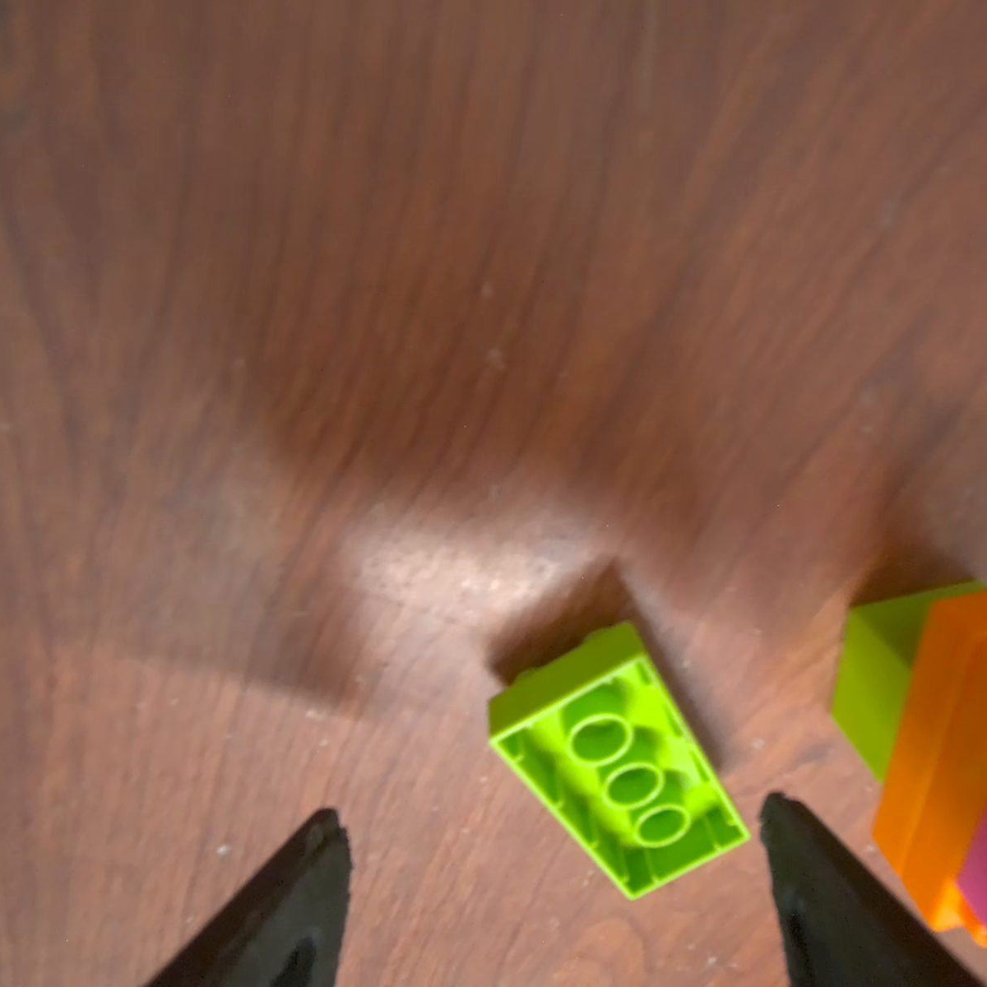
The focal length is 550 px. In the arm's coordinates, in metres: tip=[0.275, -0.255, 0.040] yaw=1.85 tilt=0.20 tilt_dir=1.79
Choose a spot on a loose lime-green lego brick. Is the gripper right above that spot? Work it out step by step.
Loose lime-green lego brick: at (618, 759)
Spot straight below the gripper: (547, 738)
Error right in the picture: about 0.015 m
Error up in the picture: about -0.010 m
Picture right, in the arm's axes = (cos(yaw), sin(yaw)) = (cos(1.85), sin(1.85)) = (-0.276, 0.961)
Picture up, in the arm's axes = (-sin(yaw), cos(yaw)) = (-0.961, -0.276)
Move = error right * picture right + error up * picture up = 0.015 * (-0.276, 0.961) + (-0.010) * (-0.961, -0.276) = (0.005, 0.017) m
Goal = tip + move = (0.275, -0.255) + (0.005, 0.017) = (0.280, -0.238) m
Length of the move = sqrt(0.005^2 + 0.017^2) = 0.018 m
Lined up (within 0.02 m)? 0.018 < 0.02, so yes
